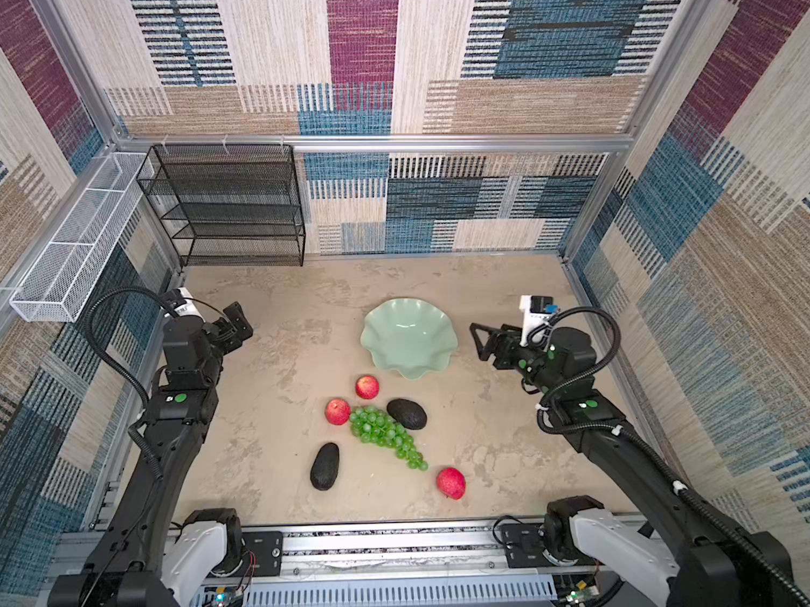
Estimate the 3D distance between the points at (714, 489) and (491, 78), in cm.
92.1
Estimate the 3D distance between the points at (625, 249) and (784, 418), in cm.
48.4
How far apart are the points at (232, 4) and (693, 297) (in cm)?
104.6
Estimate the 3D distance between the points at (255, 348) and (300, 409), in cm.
21.1
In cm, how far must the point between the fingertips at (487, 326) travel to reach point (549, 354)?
18.9
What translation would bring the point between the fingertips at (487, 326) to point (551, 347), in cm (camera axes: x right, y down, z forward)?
4.0, 2.0, -18.8
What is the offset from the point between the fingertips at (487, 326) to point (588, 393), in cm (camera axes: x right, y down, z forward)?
10.0, 9.2, -18.1
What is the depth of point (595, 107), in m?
0.928
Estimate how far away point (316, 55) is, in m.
0.825
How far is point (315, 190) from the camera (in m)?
1.104
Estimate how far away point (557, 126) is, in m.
0.965
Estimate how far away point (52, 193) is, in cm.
77.3
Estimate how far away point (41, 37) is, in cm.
75.1
